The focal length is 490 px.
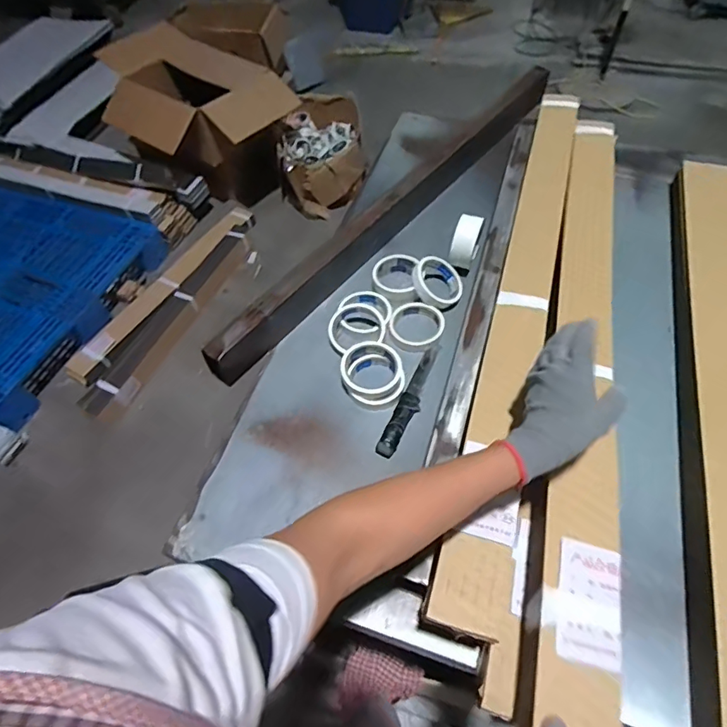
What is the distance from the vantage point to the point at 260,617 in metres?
0.25

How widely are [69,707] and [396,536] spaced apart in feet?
0.87

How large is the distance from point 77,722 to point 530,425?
1.305 ft

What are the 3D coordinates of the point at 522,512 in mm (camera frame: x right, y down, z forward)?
(185, 173, 564)

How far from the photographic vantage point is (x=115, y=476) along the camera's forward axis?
1468mm

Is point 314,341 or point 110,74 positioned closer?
point 314,341

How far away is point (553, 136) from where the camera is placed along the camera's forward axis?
0.87 m

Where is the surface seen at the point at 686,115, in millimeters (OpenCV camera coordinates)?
(1440, -1105, 2162)

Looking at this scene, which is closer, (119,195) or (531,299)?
(531,299)

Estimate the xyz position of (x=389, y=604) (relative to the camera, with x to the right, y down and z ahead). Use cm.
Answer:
(3.1, 28.3, 57.0)

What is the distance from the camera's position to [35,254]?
57.14 inches

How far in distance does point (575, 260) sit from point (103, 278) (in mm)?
1346

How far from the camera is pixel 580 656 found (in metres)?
0.43

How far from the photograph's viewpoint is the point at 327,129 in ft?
6.10

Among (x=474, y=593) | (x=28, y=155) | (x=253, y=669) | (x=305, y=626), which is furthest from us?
(x=28, y=155)

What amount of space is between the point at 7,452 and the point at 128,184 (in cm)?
87.2

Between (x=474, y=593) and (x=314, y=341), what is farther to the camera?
(x=314, y=341)

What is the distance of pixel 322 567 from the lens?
35.1cm

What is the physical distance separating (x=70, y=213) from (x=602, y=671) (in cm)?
168.9

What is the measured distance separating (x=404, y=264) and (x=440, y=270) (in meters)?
0.06

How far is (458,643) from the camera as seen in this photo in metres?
0.56

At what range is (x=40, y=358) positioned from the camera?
1381 millimetres

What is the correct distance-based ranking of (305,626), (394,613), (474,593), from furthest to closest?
(394,613), (474,593), (305,626)
